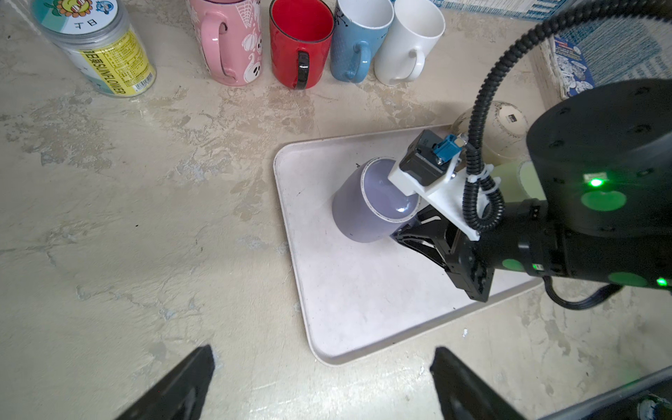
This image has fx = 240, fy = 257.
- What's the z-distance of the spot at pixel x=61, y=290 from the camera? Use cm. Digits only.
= 24.4
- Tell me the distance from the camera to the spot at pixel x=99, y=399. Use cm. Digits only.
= 22.5
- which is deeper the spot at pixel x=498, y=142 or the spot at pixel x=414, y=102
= spot at pixel x=414, y=102
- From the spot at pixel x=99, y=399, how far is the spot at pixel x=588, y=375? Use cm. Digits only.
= 60.6
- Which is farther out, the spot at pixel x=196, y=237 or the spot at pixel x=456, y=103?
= spot at pixel x=456, y=103
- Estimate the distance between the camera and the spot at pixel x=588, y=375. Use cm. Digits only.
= 33.5
